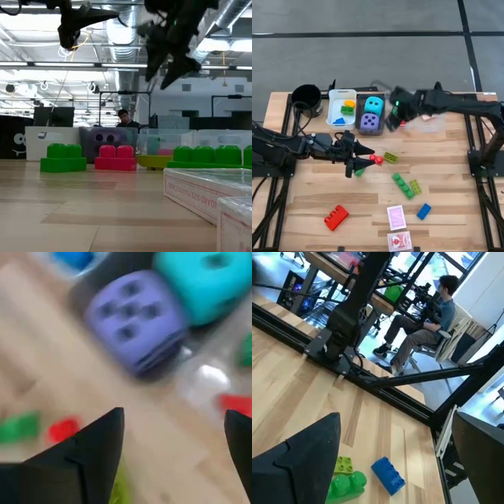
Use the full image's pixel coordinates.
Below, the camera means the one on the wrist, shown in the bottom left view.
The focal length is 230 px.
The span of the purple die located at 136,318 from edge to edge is 8.7 centimetres.
